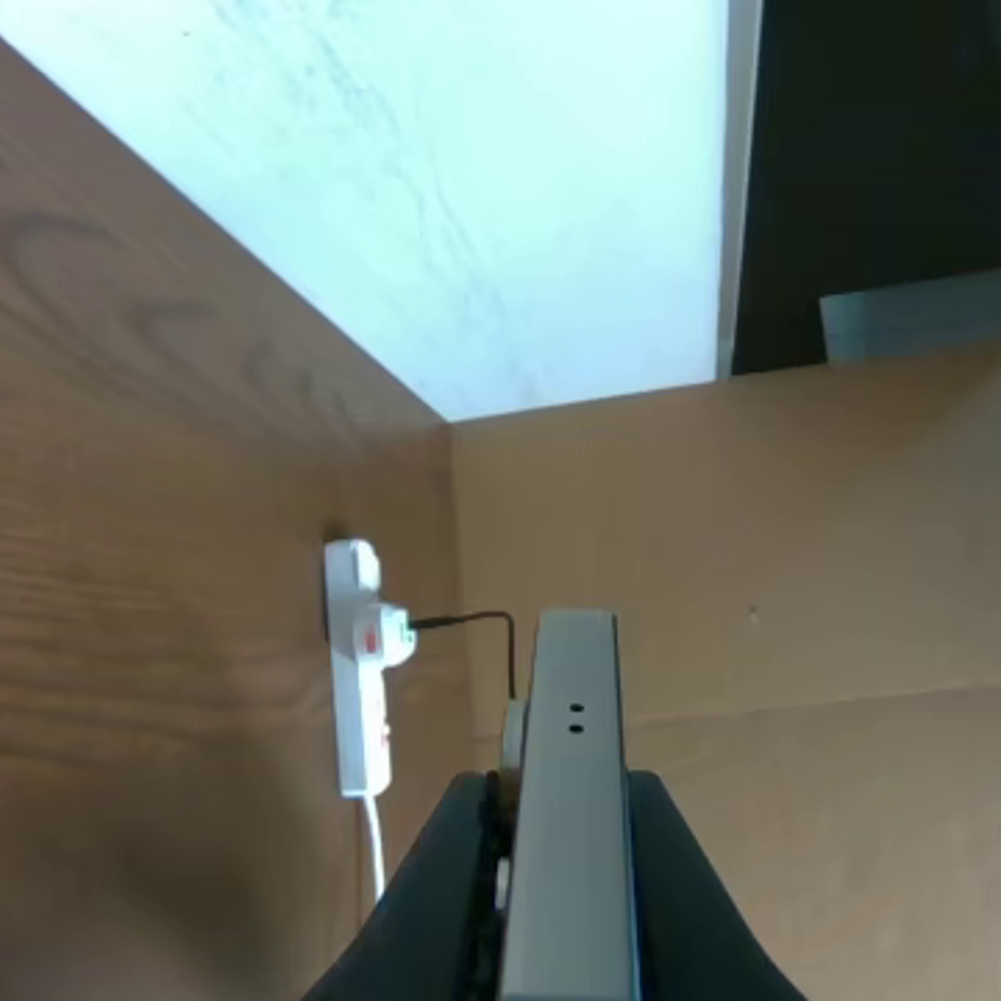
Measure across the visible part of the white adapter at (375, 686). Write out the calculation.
Physical size ≈ 20.2 cm
Opposite edges: (364, 544), (384, 788)
Apparent size = √((384 - 364)² + (788 - 544)²) = 245 px
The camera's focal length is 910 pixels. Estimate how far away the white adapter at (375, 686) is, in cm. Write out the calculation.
Depth = focal length × physical size / apparent size = 910 × 20.2 / 245 = 75.0 cm
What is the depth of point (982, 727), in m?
1.014
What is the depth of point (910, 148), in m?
0.773
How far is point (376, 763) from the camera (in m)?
0.732
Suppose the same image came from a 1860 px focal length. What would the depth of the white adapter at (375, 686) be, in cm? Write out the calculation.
Depth = focal length × physical size / apparent size = 1860 × 20.2 / 245 = 153.4 cm
